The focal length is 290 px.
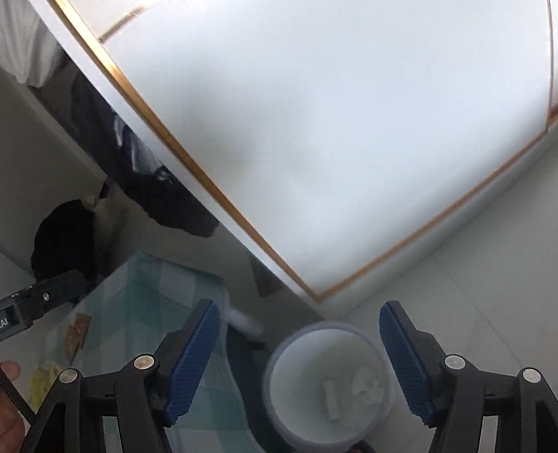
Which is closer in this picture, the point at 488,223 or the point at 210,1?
the point at 210,1

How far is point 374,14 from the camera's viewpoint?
0.782 feet

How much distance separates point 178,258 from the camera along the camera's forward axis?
1.116 meters

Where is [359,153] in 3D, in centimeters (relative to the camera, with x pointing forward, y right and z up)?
(36.1, 10.6, 9.8)

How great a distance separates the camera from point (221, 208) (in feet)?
1.145

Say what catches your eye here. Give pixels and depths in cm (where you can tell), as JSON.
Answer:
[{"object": "white bin", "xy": [294, 407], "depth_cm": 41.8}, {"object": "yellow packet", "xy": [42, 380]}, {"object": "teal checked tablecloth", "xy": [146, 292], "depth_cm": 39.0}]

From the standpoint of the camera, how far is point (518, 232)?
0.523m

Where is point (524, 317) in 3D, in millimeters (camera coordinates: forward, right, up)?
(421, 526, -199)

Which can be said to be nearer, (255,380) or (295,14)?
(295,14)

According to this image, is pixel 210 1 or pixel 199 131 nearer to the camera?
pixel 210 1

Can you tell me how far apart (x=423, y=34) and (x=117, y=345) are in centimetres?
59.3

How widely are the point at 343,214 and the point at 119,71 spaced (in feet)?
1.164

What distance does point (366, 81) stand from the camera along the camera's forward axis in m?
0.296

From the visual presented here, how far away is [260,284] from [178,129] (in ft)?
2.071

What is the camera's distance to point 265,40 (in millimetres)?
236

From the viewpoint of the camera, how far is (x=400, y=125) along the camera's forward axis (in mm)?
351

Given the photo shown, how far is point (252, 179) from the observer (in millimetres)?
337

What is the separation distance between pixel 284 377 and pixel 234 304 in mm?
435
